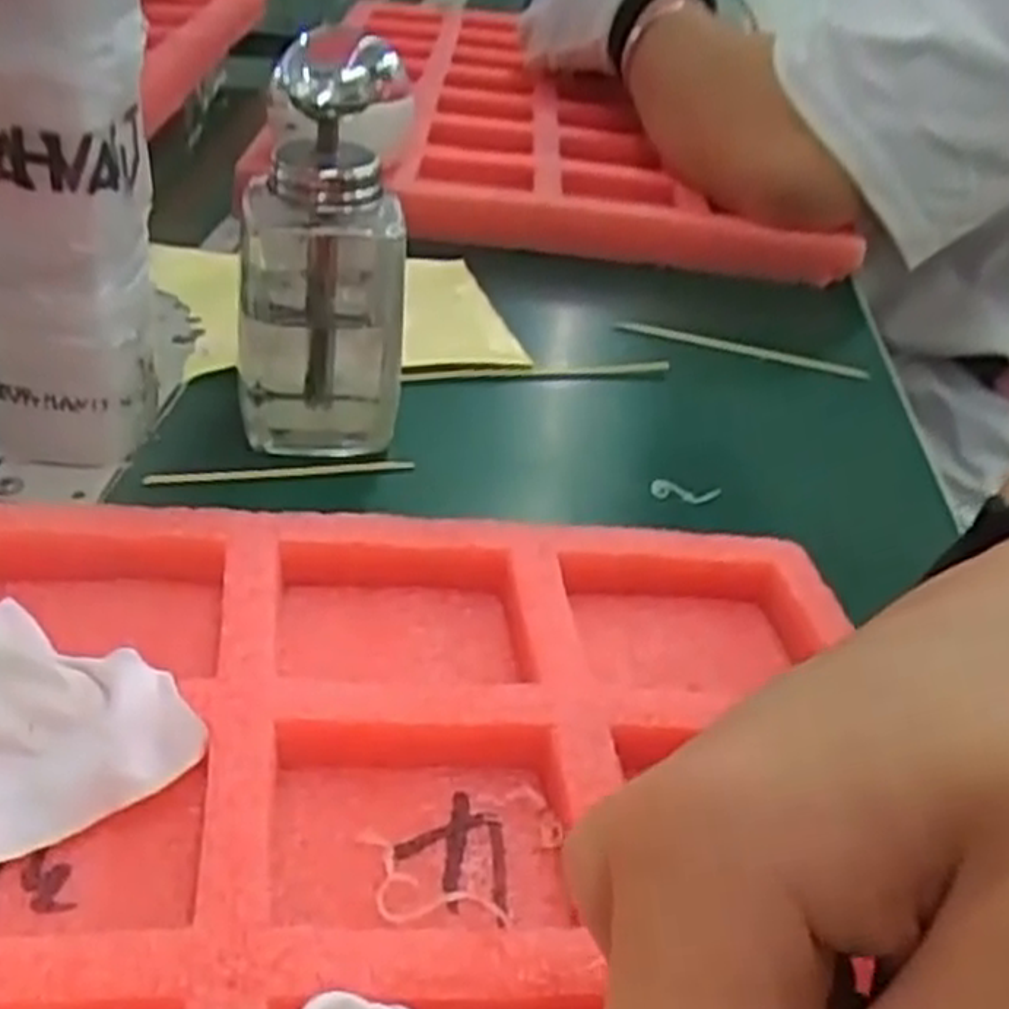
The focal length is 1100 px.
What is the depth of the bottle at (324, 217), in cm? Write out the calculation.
Endpoints: (335, 29), (312, 456)
Physical span ≈ 15.5 cm
Span in pixels = √((335 − 312)² + (456 − 29)²) = 428 px
Distance from the camera = focal length × physical span / span in pixels = 1100 × 15.5 / 428 = 39.8 cm
